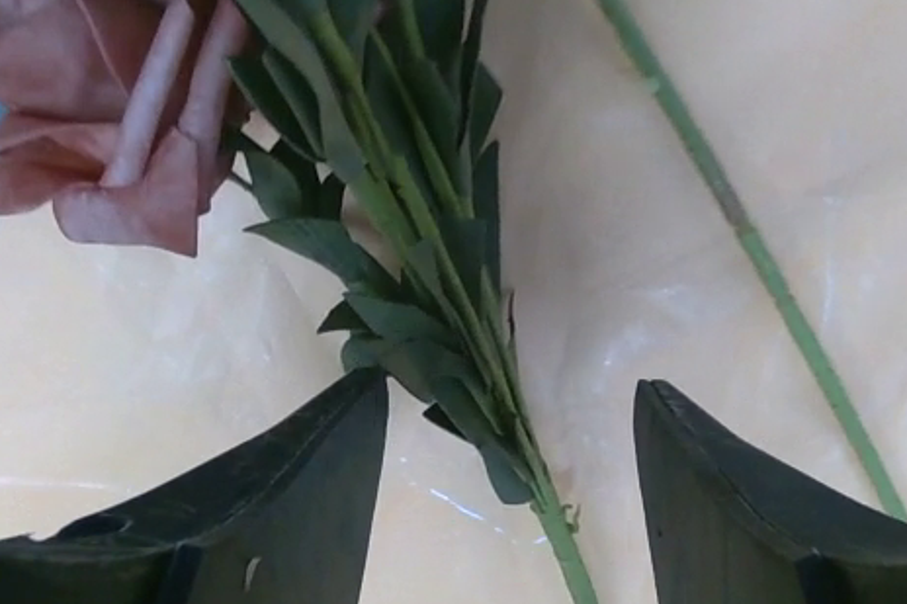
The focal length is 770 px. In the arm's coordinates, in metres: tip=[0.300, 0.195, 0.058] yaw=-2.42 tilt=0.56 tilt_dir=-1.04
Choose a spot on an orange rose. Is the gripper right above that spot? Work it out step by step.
Orange rose: at (102, 57)
Going straight down, the gripper lands at: (501, 369)
Offset right in the picture ≈ -0.060 m
Offset up in the picture ≈ 0.062 m
Picture right, in the arm's axes = (cos(yaw), sin(yaw)) = (cos(-2.42), sin(-2.42)) = (-0.751, -0.661)
Picture up, in the arm's axes = (-sin(yaw), cos(yaw)) = (0.661, -0.751)
Move = offset right · picture right + offset up · picture up = -0.060 · (-0.751, -0.661) + 0.062 · (0.661, -0.751) = (0.086, -0.007) m
Target = tip + move = (0.300, 0.195) + (0.086, -0.007) = (0.386, 0.188) m
Length of the move = √(0.086² + (-0.007)²) = 0.086 m
Lined up (within 0.02 m)? 0.086 ≥ 0.02, so no
